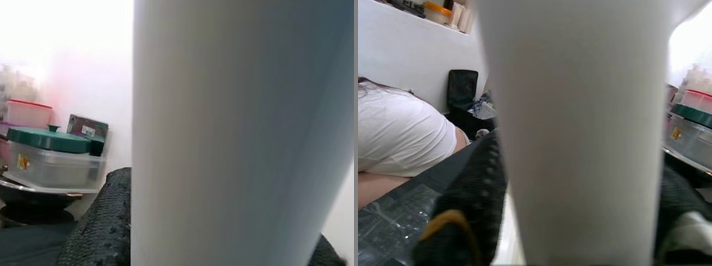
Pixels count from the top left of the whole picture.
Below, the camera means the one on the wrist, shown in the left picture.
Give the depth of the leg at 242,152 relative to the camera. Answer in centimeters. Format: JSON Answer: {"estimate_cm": 5.5}
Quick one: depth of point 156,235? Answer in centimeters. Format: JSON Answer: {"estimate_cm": 6.5}
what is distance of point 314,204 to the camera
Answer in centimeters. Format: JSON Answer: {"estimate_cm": 6.2}
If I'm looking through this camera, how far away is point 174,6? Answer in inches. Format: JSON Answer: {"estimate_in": 2.1}
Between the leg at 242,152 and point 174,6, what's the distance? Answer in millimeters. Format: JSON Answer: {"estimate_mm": 28}
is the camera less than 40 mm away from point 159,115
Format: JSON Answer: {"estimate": false}
